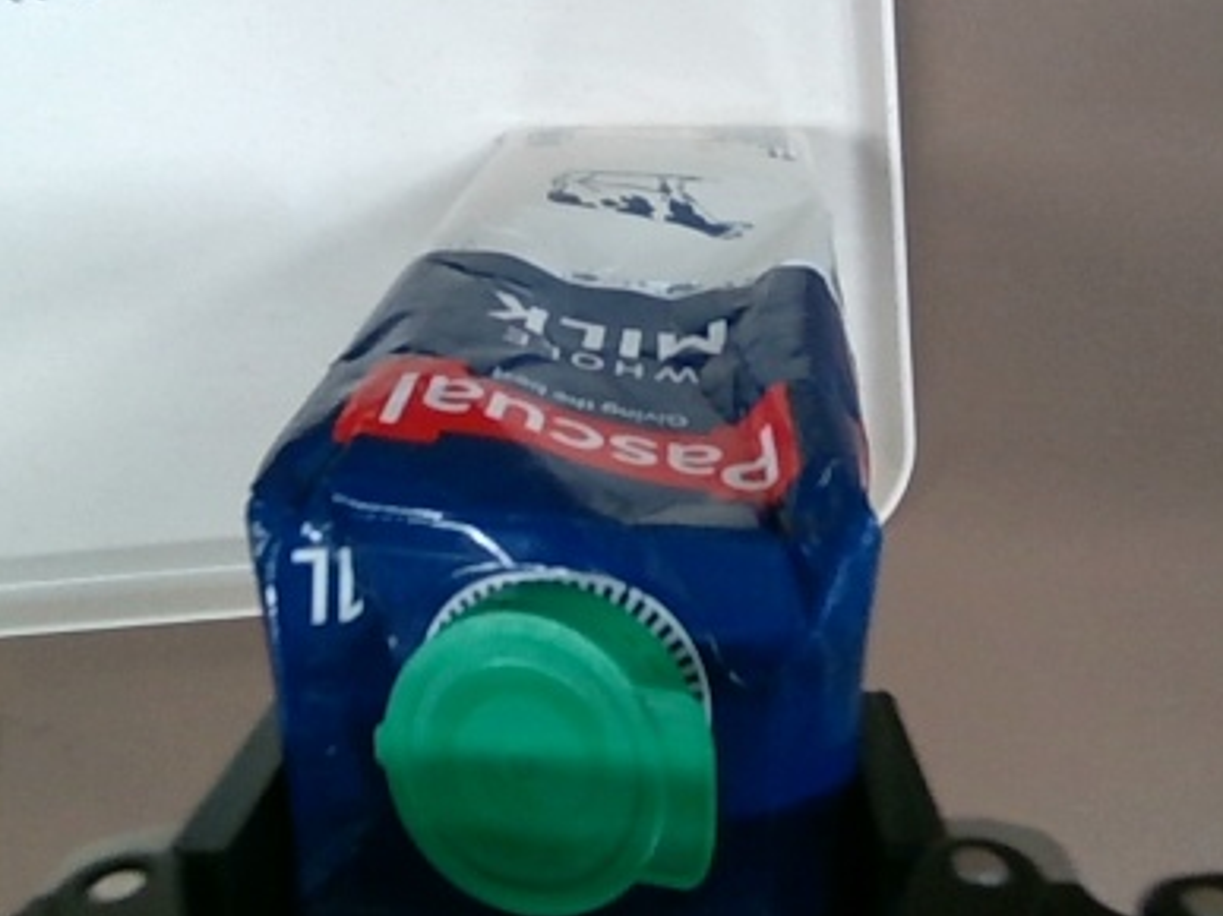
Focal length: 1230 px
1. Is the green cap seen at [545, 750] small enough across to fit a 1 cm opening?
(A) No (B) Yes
(A)
